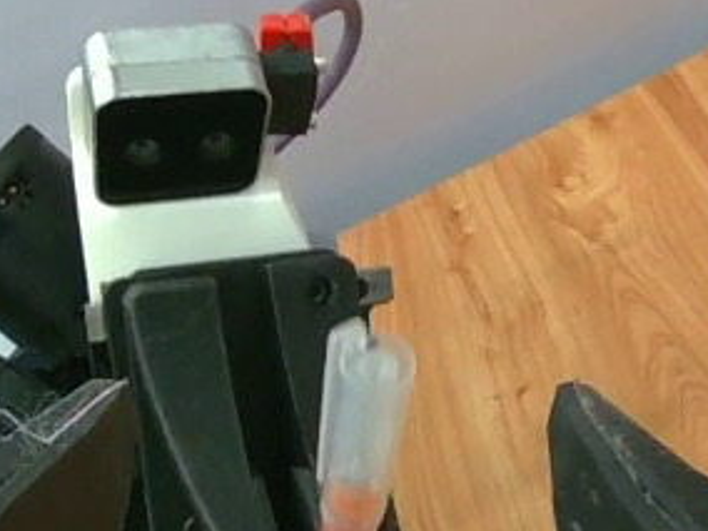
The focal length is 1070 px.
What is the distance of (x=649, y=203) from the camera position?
656 mm

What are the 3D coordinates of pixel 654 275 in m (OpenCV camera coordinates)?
(0.174, 0.006, 0.614)

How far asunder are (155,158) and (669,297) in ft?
1.329

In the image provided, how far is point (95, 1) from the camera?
698 mm

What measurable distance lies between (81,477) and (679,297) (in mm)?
521

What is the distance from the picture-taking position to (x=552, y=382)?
596 mm

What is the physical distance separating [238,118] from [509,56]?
0.528m

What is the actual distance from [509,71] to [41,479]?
0.692 meters

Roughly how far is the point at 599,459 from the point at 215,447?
0.145m

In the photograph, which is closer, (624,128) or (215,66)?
(215,66)

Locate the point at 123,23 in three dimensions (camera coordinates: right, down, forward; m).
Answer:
(-0.151, -0.159, 0.708)

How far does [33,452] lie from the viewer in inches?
4.45

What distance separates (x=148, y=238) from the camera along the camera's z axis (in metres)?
0.273

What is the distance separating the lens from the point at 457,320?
0.666 m

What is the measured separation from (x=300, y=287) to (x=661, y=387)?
345mm

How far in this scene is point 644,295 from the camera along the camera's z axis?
60.6cm

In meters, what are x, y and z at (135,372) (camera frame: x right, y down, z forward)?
(-0.051, 0.025, 0.253)

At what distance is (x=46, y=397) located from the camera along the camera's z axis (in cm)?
37.6

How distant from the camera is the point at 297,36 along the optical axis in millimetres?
284
